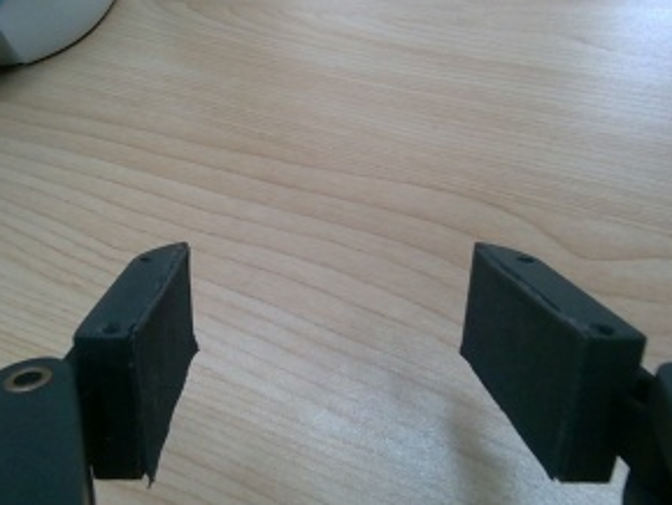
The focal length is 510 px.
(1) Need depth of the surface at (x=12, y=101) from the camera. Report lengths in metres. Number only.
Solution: 0.239
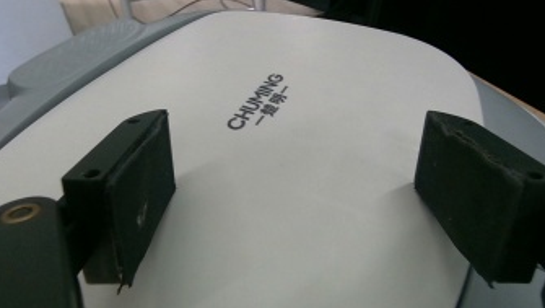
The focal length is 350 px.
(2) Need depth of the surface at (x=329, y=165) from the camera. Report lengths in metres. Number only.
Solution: 0.119
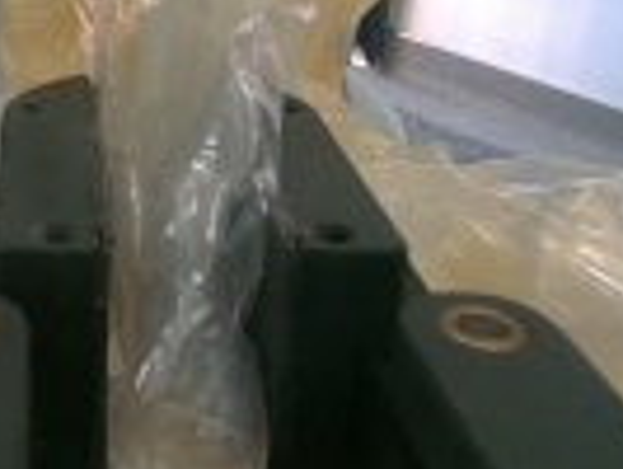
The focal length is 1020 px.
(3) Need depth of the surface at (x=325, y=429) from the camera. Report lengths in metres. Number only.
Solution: 0.085
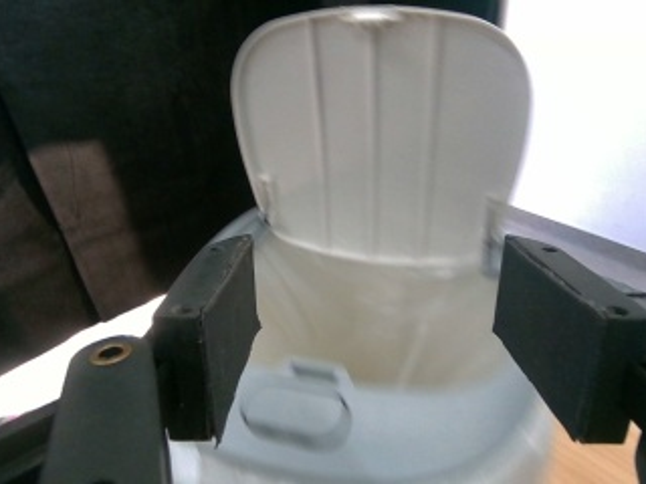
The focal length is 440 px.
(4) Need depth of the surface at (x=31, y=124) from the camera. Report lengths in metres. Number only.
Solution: 0.950
